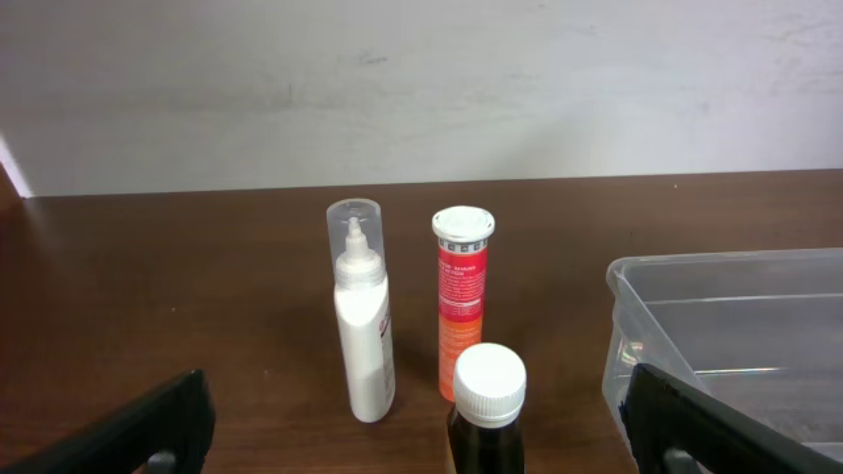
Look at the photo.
Question: Does moving the white bottle @ (361, 290) leftward, as the camera sees it, eat into the gap between it and the dark bottle @ (490, 374)?
Answer: no

Question: To push the white bottle @ (361, 290) toward the dark bottle @ (490, 374), which side of the white bottle @ (361, 290) does my hand go on, right or left, from the camera's view?
Answer: left

